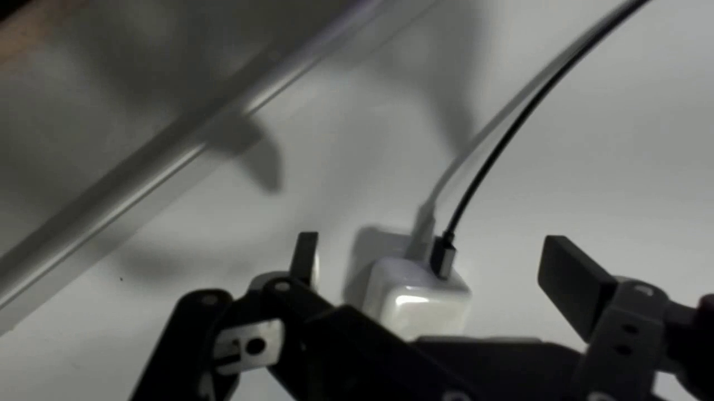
point 522,50 to the white plug block near 424,306 straight line: 5 in
depth reading for the white plug block near 424,306: 7 in
point 522,50 observed depth: 7 in
d(point 57,209, point 447,49): 7 in
